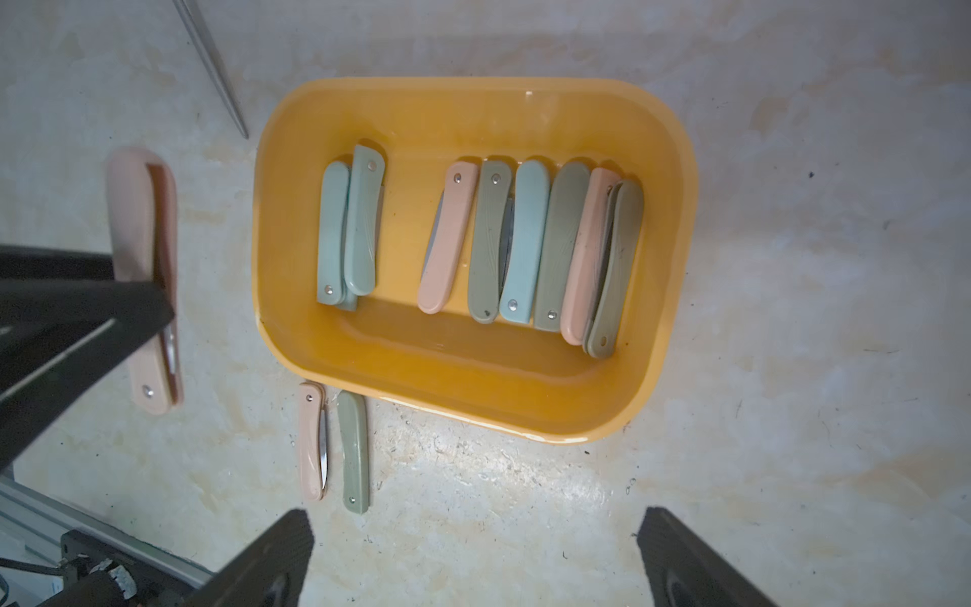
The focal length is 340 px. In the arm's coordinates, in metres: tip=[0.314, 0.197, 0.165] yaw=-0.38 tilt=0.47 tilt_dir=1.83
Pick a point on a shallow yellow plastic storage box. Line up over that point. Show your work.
Shallow yellow plastic storage box: at (500, 376)
Going straight down, the gripper lands at: (541, 374)
Error right in the picture ~ -0.027 m
Error up in the picture ~ -0.001 m
Picture right, in the arm's axes = (cos(yaw), sin(yaw)) = (cos(-0.38), sin(-0.38)) = (0.929, -0.371)
Picture up, in the arm's axes = (-sin(yaw), cos(yaw)) = (0.371, 0.929)
Move = error right * picture right + error up * picture up = -0.027 * (0.929, -0.371) + (-0.001) * (0.371, 0.929) = (-0.025, 0.009) m
Goal = tip + move = (0.314, 0.197) + (-0.025, 0.009) = (0.289, 0.206) m
Length of the move = sqrt((-0.025)**2 + 0.009**2) = 0.027 m
Already lined up (within 0.02 m)? 0.027 >= 0.02, so no
